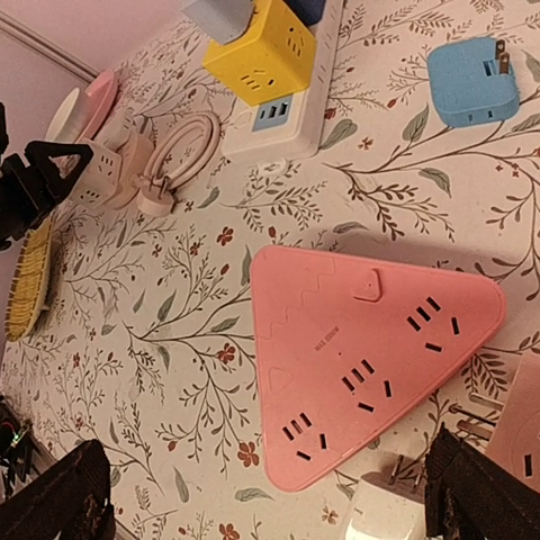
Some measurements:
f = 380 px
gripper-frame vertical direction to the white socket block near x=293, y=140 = Up.
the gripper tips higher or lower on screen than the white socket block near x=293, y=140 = Lower.
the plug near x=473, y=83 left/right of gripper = Right.
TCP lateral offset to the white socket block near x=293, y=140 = Right by 0.020 metres.
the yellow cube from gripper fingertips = 0.246 metres.
